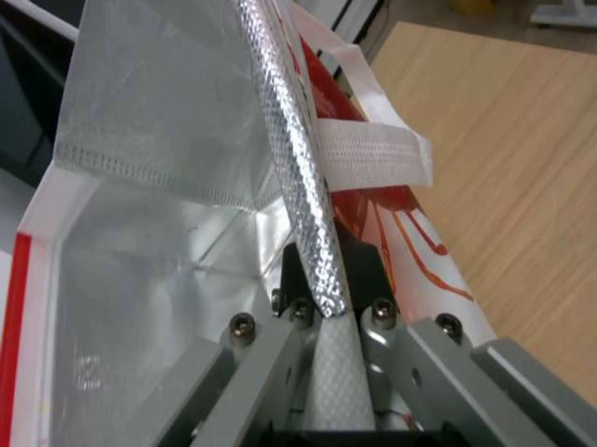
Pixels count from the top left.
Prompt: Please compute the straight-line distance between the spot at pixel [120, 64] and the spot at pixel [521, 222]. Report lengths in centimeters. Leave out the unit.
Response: 35.3

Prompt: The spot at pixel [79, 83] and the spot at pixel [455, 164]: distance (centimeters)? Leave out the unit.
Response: 39.3

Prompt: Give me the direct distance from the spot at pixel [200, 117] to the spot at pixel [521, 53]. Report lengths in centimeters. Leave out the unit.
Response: 38.9

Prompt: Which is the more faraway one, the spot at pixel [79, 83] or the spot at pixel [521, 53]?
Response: spot at pixel [521, 53]

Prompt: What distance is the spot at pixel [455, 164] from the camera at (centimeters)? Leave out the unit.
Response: 38.7

